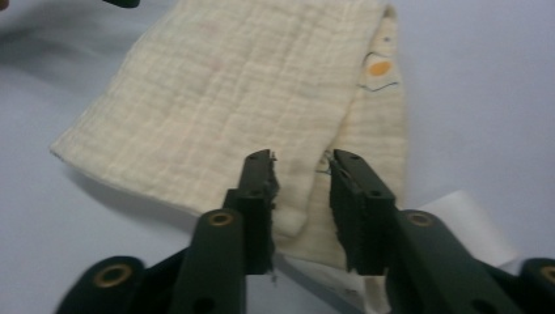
What is the distance between the camera and point (13, 217)?
A: 0.309 m
B: 0.217 m
C: 0.441 m
D: 0.152 m
Answer: D
What is the distance between the camera and point (234, 178)?
A: 0.235 m
B: 0.127 m
Answer: B
What is the distance between the camera and point (177, 173)?
A: 0.023 m
B: 0.074 m
C: 0.041 m
D: 0.133 m
Answer: D
